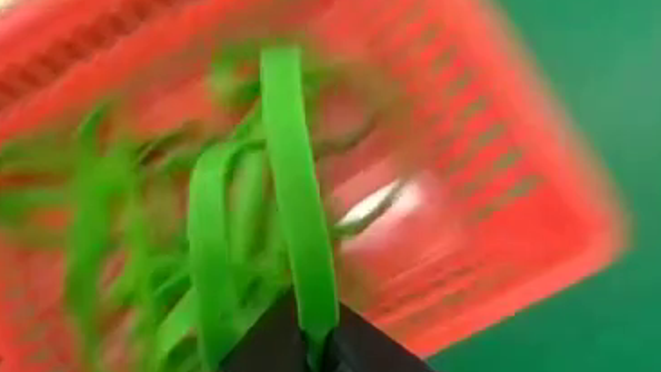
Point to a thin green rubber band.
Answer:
[284,165]

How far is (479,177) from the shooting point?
0.160 metres

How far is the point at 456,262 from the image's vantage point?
0.542 ft

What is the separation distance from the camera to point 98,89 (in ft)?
0.534

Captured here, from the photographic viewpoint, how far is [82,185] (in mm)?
169

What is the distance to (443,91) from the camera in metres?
0.158

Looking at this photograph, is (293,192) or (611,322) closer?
(293,192)

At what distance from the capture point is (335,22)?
0.181m

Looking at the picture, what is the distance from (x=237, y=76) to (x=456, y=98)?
62mm

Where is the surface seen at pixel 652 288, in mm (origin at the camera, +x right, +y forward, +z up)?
(86, 168, -28)

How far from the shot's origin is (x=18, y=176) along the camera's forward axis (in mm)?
168

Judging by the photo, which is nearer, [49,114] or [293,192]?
[293,192]

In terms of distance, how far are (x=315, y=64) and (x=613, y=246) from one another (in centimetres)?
9.4

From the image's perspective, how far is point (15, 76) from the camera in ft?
0.482

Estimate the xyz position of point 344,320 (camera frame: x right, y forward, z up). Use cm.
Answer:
(0.2, 9.3, -2.1)

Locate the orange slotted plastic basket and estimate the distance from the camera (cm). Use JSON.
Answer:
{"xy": [31, 111], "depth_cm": 15.7}

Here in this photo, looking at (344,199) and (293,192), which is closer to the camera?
(293,192)

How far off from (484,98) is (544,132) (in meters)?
0.018

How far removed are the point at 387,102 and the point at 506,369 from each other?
0.082 m
